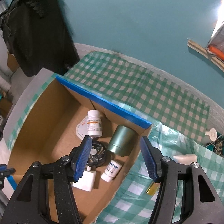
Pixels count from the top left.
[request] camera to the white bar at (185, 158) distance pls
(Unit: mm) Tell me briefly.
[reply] It's about 187 mm away.
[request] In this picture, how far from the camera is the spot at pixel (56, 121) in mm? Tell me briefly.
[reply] It's roughly 276 mm from the lens.
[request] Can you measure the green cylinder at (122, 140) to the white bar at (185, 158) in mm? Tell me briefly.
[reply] Around 161 mm.
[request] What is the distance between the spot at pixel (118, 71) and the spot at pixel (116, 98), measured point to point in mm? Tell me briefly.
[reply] About 248 mm, straight-line.
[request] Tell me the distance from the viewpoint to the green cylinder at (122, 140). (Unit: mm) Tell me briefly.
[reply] 211 mm from the camera.
